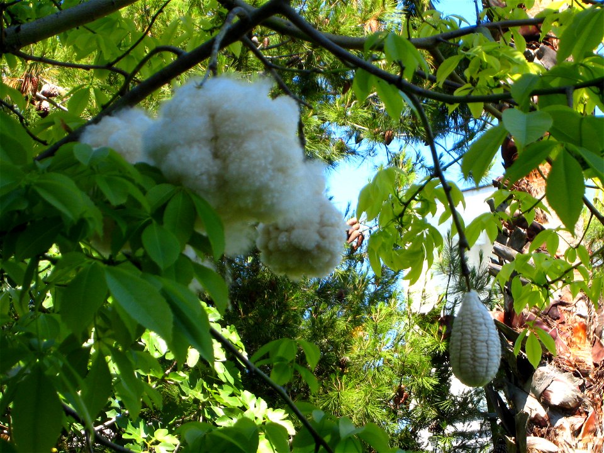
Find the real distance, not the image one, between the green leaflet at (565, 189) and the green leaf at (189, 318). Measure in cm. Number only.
51

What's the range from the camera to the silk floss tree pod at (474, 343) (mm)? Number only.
1399

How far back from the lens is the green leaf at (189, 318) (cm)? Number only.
104

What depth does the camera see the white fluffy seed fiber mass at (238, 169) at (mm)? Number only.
1148

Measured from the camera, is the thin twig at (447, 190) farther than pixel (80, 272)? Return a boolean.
true

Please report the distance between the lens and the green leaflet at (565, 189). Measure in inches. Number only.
45

